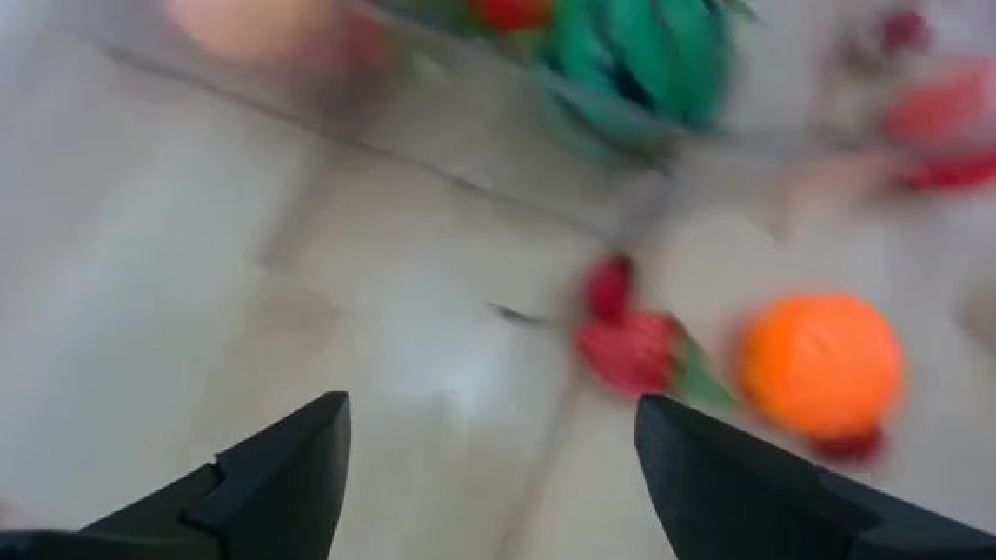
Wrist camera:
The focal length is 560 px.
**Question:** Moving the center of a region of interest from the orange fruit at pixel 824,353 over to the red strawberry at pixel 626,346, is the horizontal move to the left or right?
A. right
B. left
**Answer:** B.

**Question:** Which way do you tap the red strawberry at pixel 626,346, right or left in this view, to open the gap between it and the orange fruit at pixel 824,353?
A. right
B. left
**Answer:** B.

